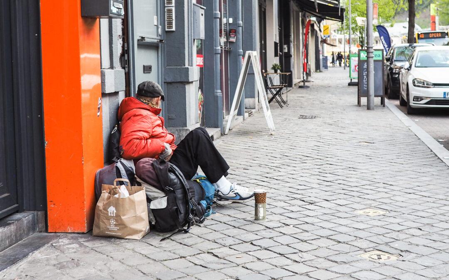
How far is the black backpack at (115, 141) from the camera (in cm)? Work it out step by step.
Opposite edges: (115, 125), (116, 160)
True span: about 31.7 cm
Span in pixels = sqrt((116 - 115)^2 + (160 - 125)^2) = 35 px
Focal length: about 620 px
Depth = focal length * true span / span in pixels = 620 * 31.7 / 35 = 561.5 cm
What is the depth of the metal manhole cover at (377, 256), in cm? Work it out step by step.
Opposite edges: (363, 253), (398, 259)
True span: about 25.2 cm
Span in pixels = sqrt((398 - 363)^2 + (259 - 253)^2) = 36 px
Depth = focal length * true span / span in pixels = 620 * 25.2 / 36 = 434.0 cm
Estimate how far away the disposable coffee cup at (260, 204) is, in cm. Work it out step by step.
Opposite edges: (260, 189), (260, 220)
True span: about 26.7 cm
Span in pixels = 220 - 189 = 31 px
Depth = focal length * true span / span in pixels = 620 * 26.7 / 31 = 534.0 cm
